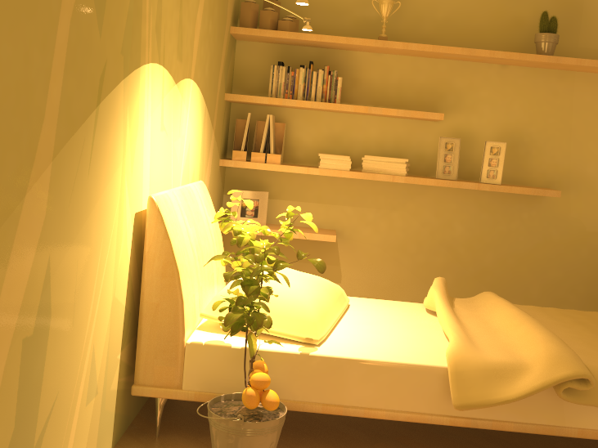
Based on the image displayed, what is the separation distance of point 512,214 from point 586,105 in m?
0.84

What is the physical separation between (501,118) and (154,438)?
3.03 meters

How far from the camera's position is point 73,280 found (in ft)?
6.51

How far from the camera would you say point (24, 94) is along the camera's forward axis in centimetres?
155

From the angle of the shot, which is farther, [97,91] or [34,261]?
[97,91]

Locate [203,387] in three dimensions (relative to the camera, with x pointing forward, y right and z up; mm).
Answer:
(2620, -341, -581)

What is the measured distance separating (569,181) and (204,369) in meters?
3.02

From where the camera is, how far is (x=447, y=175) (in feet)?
14.8

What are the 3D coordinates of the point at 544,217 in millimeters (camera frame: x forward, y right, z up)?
(4673, 1595, 45)

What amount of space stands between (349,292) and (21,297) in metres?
3.28

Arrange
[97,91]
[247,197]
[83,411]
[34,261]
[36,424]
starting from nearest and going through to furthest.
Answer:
[34,261]
[36,424]
[97,91]
[83,411]
[247,197]

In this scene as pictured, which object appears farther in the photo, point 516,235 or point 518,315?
point 516,235

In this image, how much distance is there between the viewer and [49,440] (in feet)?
6.33

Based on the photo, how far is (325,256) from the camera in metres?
4.76

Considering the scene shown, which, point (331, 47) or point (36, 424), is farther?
point (331, 47)

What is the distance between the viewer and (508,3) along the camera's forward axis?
453 centimetres

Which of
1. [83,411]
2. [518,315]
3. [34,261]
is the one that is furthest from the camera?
[518,315]

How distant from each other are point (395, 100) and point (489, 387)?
253 centimetres

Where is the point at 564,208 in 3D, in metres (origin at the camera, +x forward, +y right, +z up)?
(4.66, 1.72, 0.10)

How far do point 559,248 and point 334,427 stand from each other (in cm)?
244

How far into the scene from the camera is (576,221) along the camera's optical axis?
184 inches

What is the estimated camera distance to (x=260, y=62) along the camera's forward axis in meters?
4.64

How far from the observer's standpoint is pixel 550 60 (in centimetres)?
427
